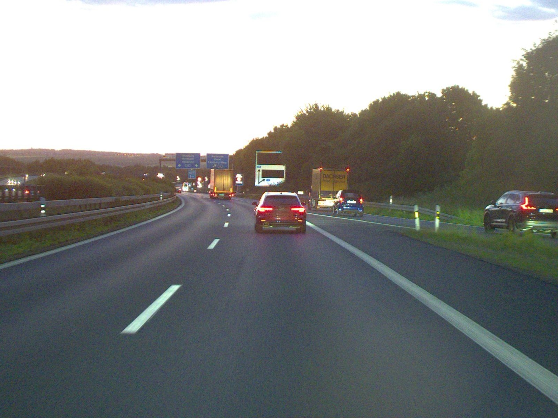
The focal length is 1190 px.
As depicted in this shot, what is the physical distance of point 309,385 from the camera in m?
9.29

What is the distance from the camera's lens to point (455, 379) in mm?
9616

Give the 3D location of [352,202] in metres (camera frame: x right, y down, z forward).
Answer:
(4.25, -0.36, 69.16)

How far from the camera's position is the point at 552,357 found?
1083 centimetres

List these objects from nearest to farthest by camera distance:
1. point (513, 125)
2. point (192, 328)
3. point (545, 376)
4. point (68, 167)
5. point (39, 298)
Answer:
point (545, 376) < point (192, 328) < point (39, 298) < point (68, 167) < point (513, 125)

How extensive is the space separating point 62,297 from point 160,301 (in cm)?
166

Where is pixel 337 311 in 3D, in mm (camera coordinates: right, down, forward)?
(732, 1278, 14989)

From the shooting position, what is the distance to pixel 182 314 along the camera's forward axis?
14.5 meters

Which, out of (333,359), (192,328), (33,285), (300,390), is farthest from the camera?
(33,285)

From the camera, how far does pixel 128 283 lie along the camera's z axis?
62.0 feet

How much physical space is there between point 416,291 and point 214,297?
10.4 ft

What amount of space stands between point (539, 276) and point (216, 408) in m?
14.2

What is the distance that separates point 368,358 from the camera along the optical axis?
35.5 feet

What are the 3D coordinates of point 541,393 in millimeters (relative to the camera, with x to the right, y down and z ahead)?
(1965, 1373, 8938)

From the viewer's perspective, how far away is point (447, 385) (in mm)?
9284

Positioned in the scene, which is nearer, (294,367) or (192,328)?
(294,367)

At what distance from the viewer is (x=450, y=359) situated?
10752mm

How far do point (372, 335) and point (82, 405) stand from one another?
4.60 metres

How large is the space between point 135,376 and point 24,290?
27.3 feet

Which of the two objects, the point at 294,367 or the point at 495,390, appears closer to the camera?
the point at 495,390

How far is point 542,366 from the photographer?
10.3m

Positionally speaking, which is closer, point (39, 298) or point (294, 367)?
point (294, 367)

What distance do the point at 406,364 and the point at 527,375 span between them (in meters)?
1.09
